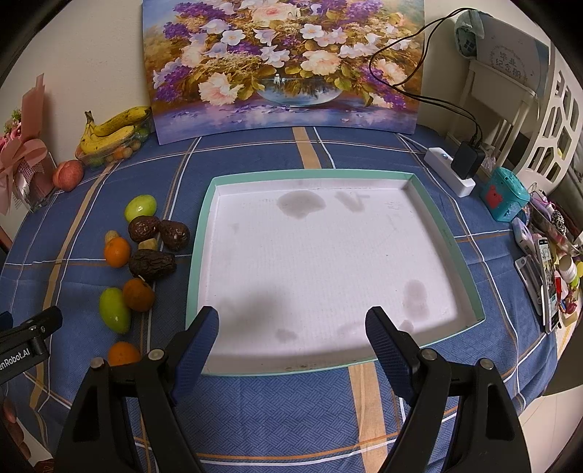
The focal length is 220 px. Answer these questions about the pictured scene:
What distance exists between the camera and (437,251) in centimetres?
24.3

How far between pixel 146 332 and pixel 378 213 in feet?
1.015

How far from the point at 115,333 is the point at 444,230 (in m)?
0.412

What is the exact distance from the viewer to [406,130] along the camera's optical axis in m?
0.421

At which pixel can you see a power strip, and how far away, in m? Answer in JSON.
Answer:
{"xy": [449, 173], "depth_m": 0.321}

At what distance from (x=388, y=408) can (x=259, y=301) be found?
0.534 ft

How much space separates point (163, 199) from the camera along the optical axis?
288mm

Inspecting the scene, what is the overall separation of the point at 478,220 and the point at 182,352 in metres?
0.430

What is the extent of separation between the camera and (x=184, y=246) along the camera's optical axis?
0.235 meters

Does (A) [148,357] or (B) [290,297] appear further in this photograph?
(B) [290,297]

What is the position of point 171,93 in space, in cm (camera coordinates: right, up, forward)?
(-23.7, 31.3, 31.7)

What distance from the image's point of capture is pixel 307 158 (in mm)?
330

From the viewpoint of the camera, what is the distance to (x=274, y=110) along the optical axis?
381 mm

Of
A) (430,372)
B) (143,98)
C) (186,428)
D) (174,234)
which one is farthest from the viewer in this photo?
(143,98)

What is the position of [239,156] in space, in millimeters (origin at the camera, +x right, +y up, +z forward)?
(-84, 154, 341)

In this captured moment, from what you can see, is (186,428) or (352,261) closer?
(186,428)

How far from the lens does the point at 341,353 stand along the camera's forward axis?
18.2 centimetres

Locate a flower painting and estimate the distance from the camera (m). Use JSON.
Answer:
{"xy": [284, 66], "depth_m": 0.316}

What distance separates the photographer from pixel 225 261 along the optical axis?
9.15 inches
